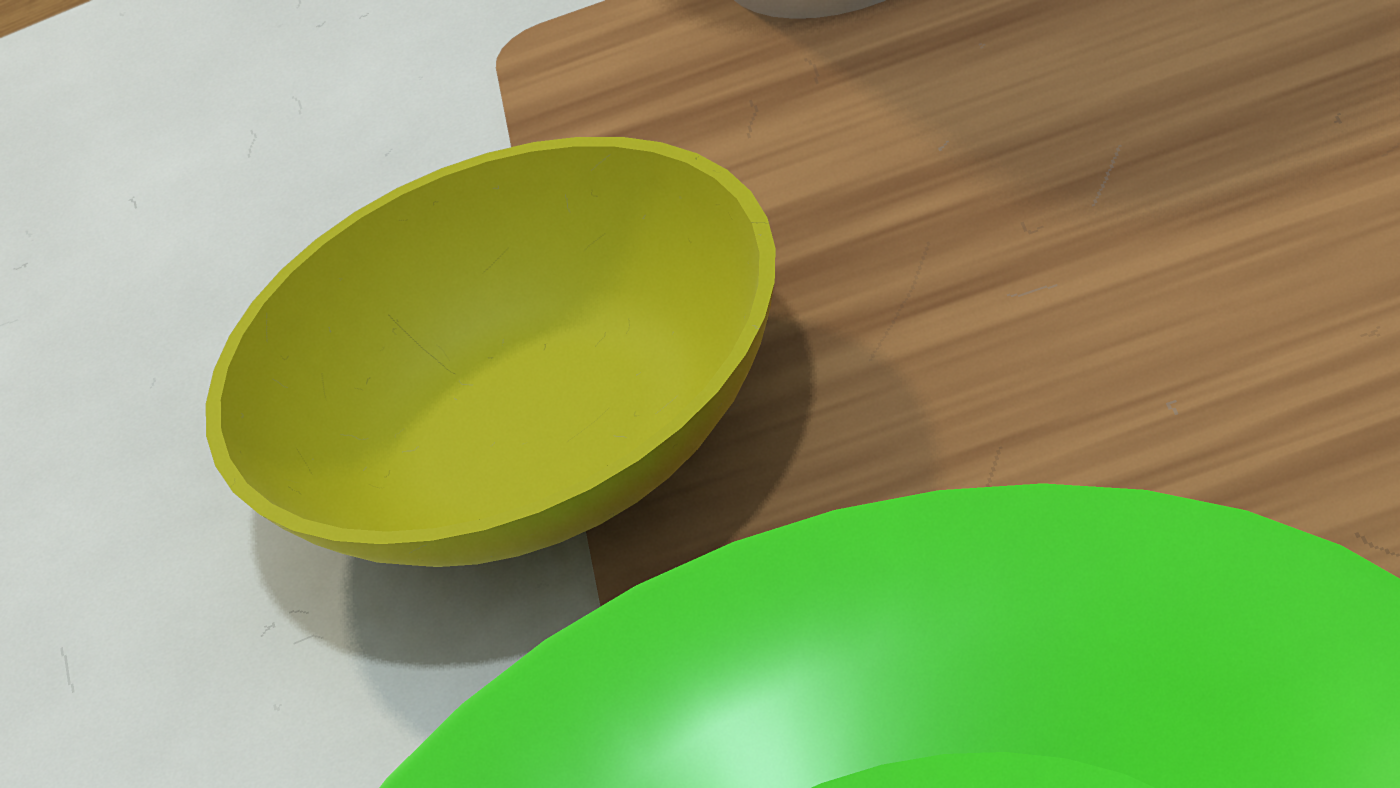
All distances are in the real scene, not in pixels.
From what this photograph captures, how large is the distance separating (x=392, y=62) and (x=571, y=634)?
22.7 cm

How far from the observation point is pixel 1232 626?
0.47m

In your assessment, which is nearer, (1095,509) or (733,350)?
(1095,509)

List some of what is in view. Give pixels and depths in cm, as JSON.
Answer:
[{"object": "bowl", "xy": [496, 352], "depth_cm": 59.4}]

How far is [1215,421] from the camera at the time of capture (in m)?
0.53

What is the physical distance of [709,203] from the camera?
1.885ft

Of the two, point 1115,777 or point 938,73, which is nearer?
point 1115,777

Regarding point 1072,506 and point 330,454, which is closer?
point 1072,506

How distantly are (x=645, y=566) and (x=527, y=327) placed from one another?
74mm

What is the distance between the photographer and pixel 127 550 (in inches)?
23.26

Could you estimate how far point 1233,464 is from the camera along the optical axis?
0.52 m

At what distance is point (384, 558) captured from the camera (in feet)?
1.74

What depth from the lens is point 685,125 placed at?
0.64m

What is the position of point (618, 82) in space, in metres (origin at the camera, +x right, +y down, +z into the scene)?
(-0.018, -0.067, 0.659)

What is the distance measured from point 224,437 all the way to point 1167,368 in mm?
170

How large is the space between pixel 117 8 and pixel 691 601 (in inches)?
12.30

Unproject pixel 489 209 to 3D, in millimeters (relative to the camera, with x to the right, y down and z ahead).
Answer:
(-41, -36, 600)

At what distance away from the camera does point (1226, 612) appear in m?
0.47
